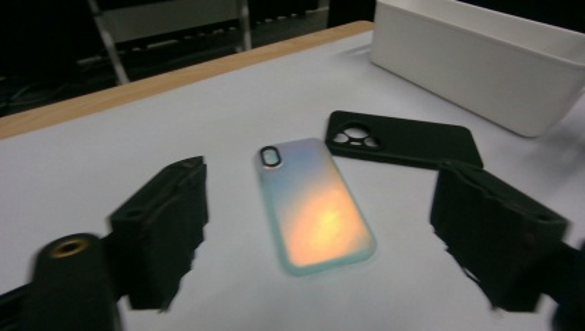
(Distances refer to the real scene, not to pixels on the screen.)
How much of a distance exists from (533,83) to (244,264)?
346 mm

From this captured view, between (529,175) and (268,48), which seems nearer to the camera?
(529,175)

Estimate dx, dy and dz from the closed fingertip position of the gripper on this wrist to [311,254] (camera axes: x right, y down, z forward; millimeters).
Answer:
(5, 62, 123)

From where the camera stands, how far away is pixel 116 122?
14.26 inches

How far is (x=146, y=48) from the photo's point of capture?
6.564 ft

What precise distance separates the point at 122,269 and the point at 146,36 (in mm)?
1801

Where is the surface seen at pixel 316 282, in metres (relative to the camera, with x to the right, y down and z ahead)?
(0.018, 0.086, 0.221)

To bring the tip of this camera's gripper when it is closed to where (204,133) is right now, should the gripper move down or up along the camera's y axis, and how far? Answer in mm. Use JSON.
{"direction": "up", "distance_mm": 46}

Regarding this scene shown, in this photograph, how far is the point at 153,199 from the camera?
7.1 centimetres

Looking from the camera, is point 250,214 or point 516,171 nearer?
point 250,214

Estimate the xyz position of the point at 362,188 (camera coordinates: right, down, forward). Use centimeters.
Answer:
(6.7, 2.1, 28.9)

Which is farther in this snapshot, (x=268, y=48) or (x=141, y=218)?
(x=268, y=48)

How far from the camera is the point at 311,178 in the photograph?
29.7 centimetres

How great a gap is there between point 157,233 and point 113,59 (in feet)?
5.774

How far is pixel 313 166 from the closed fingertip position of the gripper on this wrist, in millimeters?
196

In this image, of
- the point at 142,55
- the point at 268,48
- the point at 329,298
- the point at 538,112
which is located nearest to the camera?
the point at 329,298

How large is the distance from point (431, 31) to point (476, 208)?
1.239 ft

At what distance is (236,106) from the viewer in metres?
0.390

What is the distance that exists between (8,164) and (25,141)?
39mm

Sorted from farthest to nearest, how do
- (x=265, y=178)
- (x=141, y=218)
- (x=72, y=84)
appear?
(x=72, y=84) > (x=265, y=178) > (x=141, y=218)

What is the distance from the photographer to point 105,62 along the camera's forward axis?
180.0 cm

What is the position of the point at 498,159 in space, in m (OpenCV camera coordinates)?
(0.225, -0.007, 0.324)

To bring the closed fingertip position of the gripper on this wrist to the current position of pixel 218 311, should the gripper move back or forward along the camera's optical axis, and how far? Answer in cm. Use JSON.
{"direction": "forward", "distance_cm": 9.1}

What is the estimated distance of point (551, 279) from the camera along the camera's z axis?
66 millimetres

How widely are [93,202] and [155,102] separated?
17.0 cm

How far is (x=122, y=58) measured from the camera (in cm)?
189.8

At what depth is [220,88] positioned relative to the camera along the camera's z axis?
42.3cm
